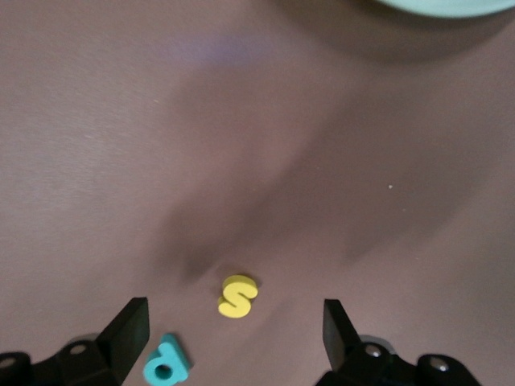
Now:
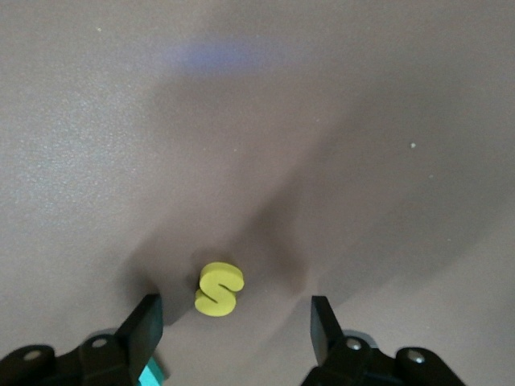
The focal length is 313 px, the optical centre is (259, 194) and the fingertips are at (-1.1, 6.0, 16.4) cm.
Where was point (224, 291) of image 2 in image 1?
[241, 298]
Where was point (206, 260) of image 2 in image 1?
[227, 272]
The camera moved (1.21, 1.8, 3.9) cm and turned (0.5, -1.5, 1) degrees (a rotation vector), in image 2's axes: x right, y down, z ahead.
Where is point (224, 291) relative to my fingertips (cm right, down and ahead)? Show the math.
Same point in image 1: (241, 298)
Lens distortion: small
Without the rotation = (241, 298) rotated by (-0.5, 1.5, -1) degrees = (251, 301)
Shift in x = 251 - 224 = 27 px
Pixels from centre = 251 - 259 = -8 px
Depth = (focal length · move right - pixels from centre · move ahead) / shift = (313 · 1.21 - (-8) · 3.9) / 27 = (378.73 - (-31.2)) / 27 = 409.93 / 27 = 15.2 cm
Right of the camera = (x - centre x) · depth / focal length = (224 - 259) · 15.2 / 313 = -1.7 cm
Down from the camera = (y - centre y) · depth / focal length = (291 - 194) · 15.2 / 313 = 4.7 cm
Offset = (right, down, depth) - fingertips = (-1.7, 4.7, 15.2) - (-1.1, 6.0, 16.4) = (-0.6, -1.3, -1.2) cm
If I closed now, would that point be between the fingertips? maybe
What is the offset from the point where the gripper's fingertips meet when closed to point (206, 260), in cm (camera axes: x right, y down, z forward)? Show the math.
Same point in image 1: (227, 272)
Lens distortion: small
Without the rotation = (227, 272) rotated by (-0.5, 1.5, -1) degrees = (237, 275)
Shift in x = 237 - 206 = 31 px
Pixels from centre = 237 - 259 = -22 px
Depth = (focal length · move right - pixels from centre · move ahead) / shift = (313 · 1.21 - (-22) · 3.9) / 31 = (378.73 - (-85.8)) / 31 = 464.53 / 31 = 15.0 cm
Right of the camera = (x - centre x) · depth / focal length = (206 - 259) · 15.0 / 313 = -2.5 cm
Down from the camera = (y - centre y) · depth / focal length = (260 - 194) · 15.0 / 313 = 3.2 cm
Offset = (right, down, depth) - fingertips = (-2.5, 3.2, 15.0) - (-1.1, 6.0, 16.4) = (-1.4, -2.8, -1.4) cm
If I closed now, would that point be between the fingertips? no
